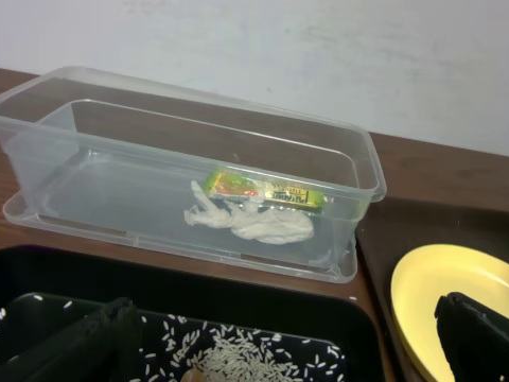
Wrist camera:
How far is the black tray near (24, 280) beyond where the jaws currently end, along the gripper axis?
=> 11.6 cm
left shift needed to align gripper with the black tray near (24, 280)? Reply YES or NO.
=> YES
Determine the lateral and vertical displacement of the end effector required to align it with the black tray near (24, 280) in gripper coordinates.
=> left: 18.3 cm; down: 8.9 cm
